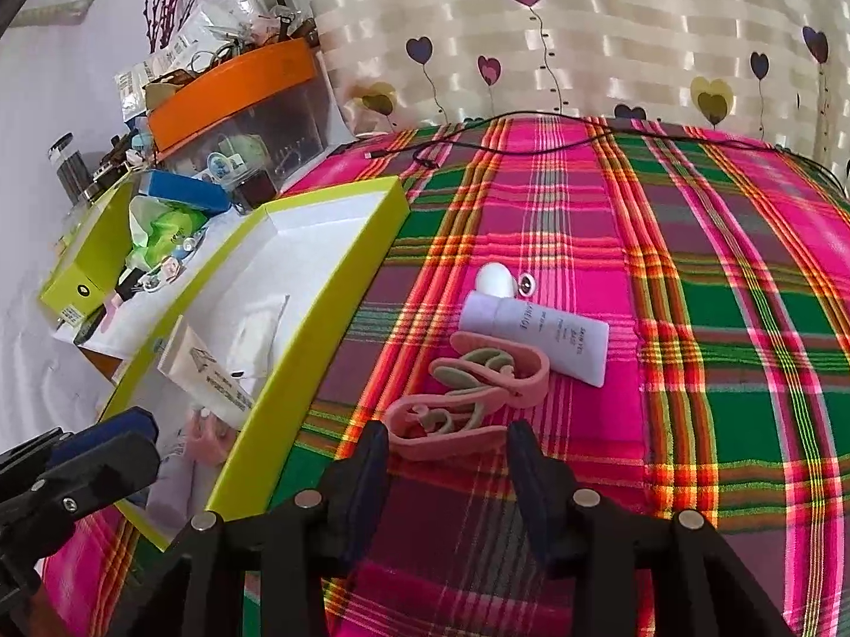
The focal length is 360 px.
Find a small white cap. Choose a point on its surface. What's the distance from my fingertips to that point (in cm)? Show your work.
Where the fingertips would meet: pixel (451, 434), depth ≈ 12.9 cm
Small white cap: pixel (479, 310), depth ≈ 15.9 cm
Ahead = object depth − fingertip depth = 15.9 − 12.9 = 3.0 cm
Right of the fingertips ≈ 1.3 cm
Down from the fingertips ≈ -4.7 cm
Distance = √(ahead² + right² + down²) = √(3.0² + 1.3² + (-4.7)²) = 5.7 cm
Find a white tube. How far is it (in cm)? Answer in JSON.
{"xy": [185, 361], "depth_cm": 11.9}
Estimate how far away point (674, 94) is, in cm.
35.0
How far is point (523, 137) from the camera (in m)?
0.371
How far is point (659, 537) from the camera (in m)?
0.064
